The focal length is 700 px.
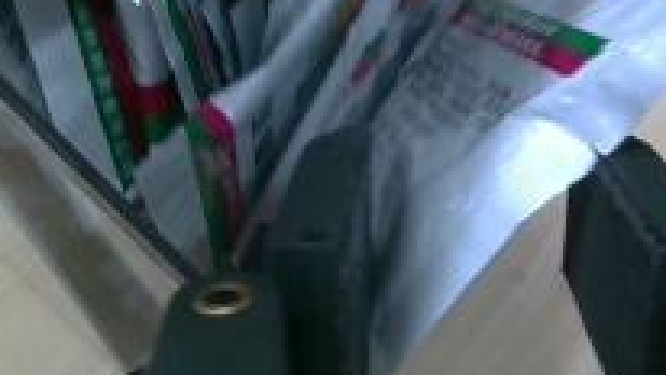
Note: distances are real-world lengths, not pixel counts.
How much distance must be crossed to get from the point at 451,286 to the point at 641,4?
54 millimetres

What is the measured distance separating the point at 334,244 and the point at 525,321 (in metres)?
0.141

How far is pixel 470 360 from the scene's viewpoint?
196mm

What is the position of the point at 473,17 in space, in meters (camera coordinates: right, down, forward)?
(0.032, -0.038, 0.153)

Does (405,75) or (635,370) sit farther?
(405,75)

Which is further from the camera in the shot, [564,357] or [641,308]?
[564,357]

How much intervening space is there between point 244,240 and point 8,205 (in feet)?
0.213

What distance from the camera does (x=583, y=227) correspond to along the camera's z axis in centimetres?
9.4

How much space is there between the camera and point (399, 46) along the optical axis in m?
0.151

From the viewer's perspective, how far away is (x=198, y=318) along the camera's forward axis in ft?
0.231

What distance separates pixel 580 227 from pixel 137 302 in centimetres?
12.3

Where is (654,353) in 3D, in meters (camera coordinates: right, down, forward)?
(0.036, 0.018, 0.076)

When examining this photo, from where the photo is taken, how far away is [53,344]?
0.666ft

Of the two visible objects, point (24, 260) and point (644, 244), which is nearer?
point (644, 244)

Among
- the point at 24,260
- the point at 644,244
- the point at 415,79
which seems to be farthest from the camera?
the point at 24,260

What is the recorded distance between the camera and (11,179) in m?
0.150

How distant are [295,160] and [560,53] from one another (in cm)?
4.5

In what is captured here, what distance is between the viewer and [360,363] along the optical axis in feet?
0.278

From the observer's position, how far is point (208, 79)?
14.6cm

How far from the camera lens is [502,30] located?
5.15 inches

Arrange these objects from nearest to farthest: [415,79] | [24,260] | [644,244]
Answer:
[644,244] → [415,79] → [24,260]

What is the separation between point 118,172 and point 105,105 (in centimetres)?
1.5

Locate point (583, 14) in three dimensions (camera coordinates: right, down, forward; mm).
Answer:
(42, -29, 113)
